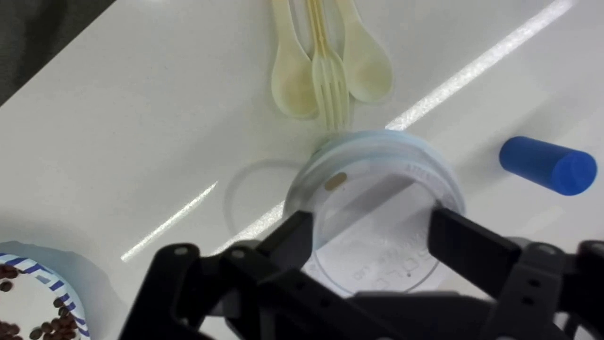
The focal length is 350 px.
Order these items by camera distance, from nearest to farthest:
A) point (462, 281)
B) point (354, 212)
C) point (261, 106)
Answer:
1. point (354, 212)
2. point (261, 106)
3. point (462, 281)

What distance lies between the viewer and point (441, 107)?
26.6 cm

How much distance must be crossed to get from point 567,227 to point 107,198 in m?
0.383

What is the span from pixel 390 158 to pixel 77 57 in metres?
0.240

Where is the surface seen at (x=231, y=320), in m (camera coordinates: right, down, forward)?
(-0.024, 0.050, 0.116)

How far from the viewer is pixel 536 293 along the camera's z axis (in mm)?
87

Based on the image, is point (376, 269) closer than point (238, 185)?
Yes

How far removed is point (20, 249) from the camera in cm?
28.9

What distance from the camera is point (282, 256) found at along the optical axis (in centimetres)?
11.3

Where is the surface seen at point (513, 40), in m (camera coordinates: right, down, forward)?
(0.153, -0.096, 0.254)

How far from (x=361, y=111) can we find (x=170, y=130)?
147mm

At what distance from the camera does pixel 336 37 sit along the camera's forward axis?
24.8 cm

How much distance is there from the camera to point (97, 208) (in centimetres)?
28.2

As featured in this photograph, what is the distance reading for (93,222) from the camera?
0.285m

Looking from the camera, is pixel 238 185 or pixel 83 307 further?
pixel 83 307

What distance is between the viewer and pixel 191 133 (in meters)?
0.267

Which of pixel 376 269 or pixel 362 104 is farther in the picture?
pixel 362 104

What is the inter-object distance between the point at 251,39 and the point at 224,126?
0.067 m

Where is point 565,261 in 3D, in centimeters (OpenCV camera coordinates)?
(8.2, 2.8, 10.9)

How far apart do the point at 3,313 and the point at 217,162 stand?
0.237 meters

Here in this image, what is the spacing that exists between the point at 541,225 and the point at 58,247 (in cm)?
40.7

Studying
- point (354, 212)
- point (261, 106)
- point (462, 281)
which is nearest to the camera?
point (354, 212)

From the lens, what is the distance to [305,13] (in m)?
0.245
